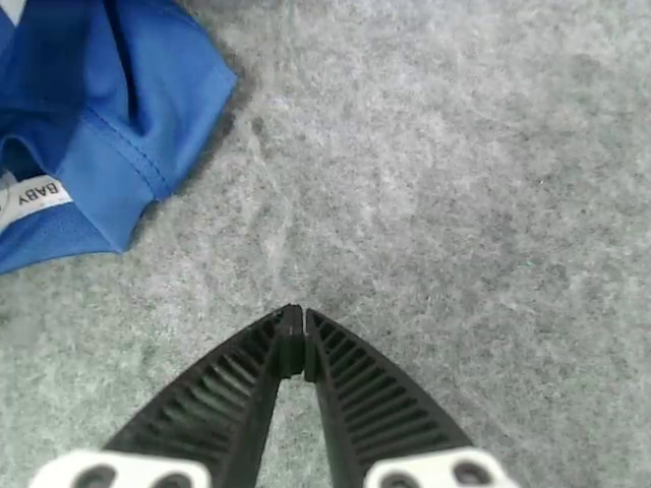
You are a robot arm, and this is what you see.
How far off is the surface at x=241, y=142 from the surface at x=388, y=65 in centimeters?
Answer: 6.4
How far off is the surface at x=90, y=17 from the surface at x=402, y=50 in centimeters?
Answer: 11.7
How far off is the surface at x=42, y=456 from the surface at x=72, y=417 in centimeters?
Answer: 1.6
How far off is the surface at x=388, y=65 from whoever took this picture in centimeters?
Answer: 17.9
